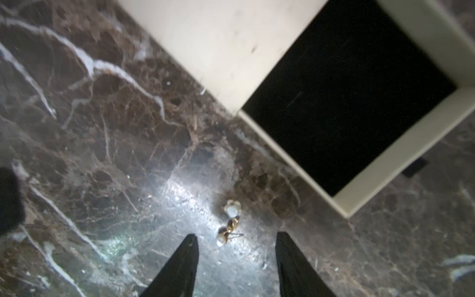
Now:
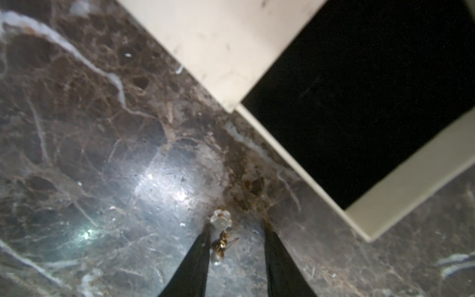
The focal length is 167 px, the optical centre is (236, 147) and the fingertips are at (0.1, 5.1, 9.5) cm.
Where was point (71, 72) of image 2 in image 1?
[130, 96]
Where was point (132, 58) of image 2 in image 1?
[171, 85]
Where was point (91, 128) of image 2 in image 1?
[140, 135]
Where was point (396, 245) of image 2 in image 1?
[395, 241]
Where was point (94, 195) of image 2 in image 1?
[137, 186]
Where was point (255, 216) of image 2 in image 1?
[261, 207]
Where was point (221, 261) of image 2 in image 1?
[232, 248]
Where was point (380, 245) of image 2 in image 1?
[379, 240]
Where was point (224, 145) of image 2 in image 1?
[235, 147]
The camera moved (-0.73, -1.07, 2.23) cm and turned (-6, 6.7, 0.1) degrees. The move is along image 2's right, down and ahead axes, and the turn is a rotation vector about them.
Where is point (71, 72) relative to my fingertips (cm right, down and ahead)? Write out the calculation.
Same point in image 1: (130, 96)
Lens distortion: small
With the camera's turn undone = (130, 96) rotated by (6, -6.7, -0.1) degrees = (95, 71)
Shift in x = 95 - 71 = 24 px
Pixels from centre = 95 - 236 = -141 px
Depth = (focal length * move right - pixels from centre * move ahead) / shift = (167 * (-0.73) - (-141) * 2.23) / 24 = (-121.91 - (-314.43)) / 24 = 192.52 / 24 = 8.0 cm
Right of the camera ~ -8.0 cm
Down from the camera ~ -3.4 cm
From the fingertips = (right, down, depth) - fingertips = (-8.0, -3.4, 8.0) - (0.1, 5.1, 9.5) = (-8.1, -8.5, -1.5) cm
Between the fingers? no
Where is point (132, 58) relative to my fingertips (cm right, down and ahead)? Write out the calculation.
Same point in image 1: (171, 85)
Lens distortion: small
With the camera's turn undone = (171, 85) rotated by (6, -6.7, -0.1) degrees = (143, 60)
Shift in x = 143 - 132 = 11 px
Pixels from centre = 143 - 236 = -93 px
Depth = (focal length * move right - pixels from centre * move ahead) / shift = (167 * (-0.73) - (-93) * 2.23) / 11 = (-121.91 - (-207.39)) / 11 = 85.48 / 11 = 7.8 cm
Right of the camera ~ -4.8 cm
Down from the camera ~ -3.9 cm
From the fingertips = (right, down, depth) - fingertips = (-4.8, -3.9, 7.8) - (0.1, 5.1, 9.5) = (-4.9, -9.0, -1.7) cm
Between the fingers? no
